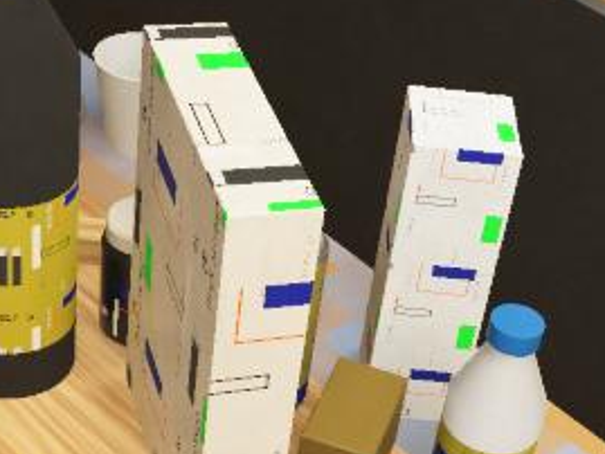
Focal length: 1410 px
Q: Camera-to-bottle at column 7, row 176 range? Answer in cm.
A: Approximately 83.4 cm
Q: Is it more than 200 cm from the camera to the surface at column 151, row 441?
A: No
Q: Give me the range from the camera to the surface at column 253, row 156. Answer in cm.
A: Approximately 71.5 cm
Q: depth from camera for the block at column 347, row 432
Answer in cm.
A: Approximately 86.2 cm
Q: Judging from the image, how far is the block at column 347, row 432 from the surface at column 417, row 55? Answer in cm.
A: Approximately 49.1 cm
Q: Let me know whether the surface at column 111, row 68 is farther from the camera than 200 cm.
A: No
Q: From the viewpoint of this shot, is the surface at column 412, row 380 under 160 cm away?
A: Yes
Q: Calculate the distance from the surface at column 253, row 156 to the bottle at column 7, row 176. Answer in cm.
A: Approximately 19.1 cm
